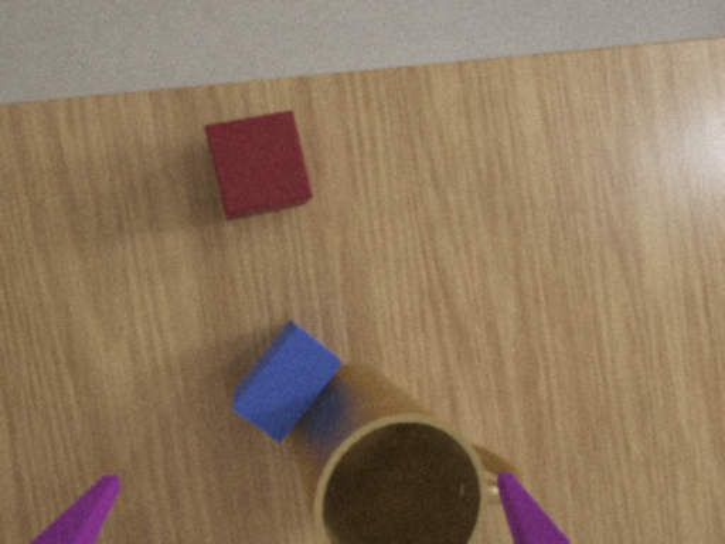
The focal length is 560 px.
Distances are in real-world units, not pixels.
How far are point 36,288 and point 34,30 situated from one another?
3.076 feet

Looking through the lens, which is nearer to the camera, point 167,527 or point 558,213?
point 167,527

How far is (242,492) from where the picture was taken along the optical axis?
308mm

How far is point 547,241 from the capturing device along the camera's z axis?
34.6 centimetres

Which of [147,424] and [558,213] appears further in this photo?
[558,213]

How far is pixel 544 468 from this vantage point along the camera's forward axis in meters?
0.35

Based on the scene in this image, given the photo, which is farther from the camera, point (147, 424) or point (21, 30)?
point (21, 30)

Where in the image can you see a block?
(285, 381)

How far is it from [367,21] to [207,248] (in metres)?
0.96

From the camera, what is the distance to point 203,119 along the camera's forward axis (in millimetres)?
301

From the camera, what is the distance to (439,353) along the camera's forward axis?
0.33 meters

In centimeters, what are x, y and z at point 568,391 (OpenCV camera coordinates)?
(12.8, 7.4, 35.0)

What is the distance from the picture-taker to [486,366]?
1.109 feet

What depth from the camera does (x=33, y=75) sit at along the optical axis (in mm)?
1002

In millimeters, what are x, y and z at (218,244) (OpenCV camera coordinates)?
(-77, -15, 304)

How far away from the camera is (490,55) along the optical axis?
118.7cm

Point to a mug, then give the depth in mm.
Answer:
(390, 466), 315 mm

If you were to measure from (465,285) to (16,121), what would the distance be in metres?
0.25

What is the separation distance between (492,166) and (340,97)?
0.10 metres
